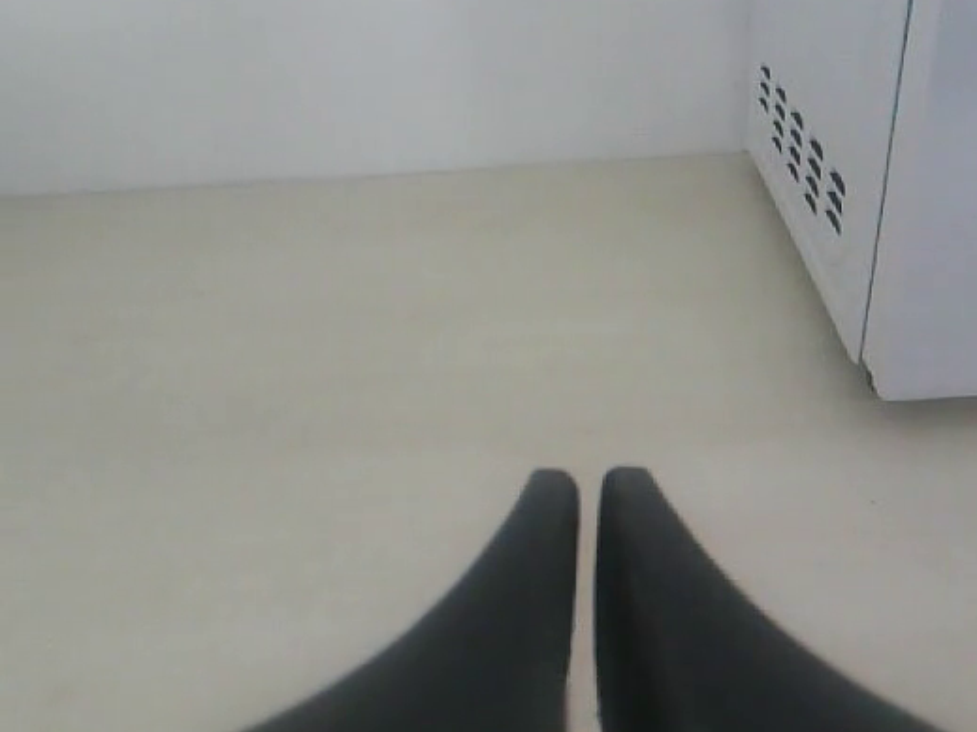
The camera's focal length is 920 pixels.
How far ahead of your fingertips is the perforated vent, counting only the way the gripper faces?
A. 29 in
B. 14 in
B. 14 in
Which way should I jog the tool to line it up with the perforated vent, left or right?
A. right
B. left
A. right
